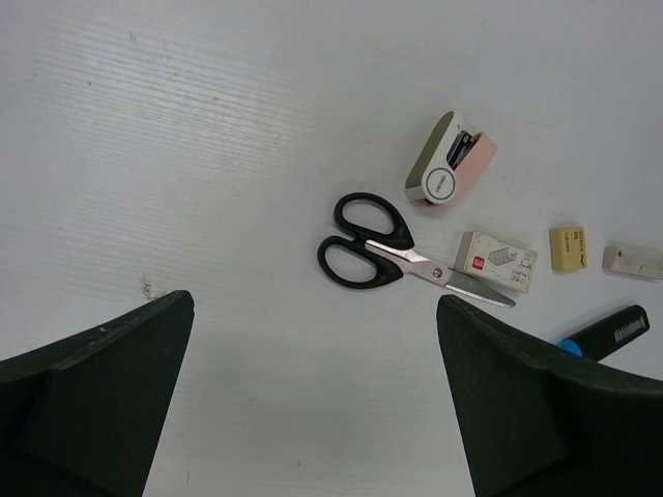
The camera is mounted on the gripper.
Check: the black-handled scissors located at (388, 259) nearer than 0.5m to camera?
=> yes
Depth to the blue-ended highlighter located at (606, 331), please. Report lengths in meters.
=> 0.310m
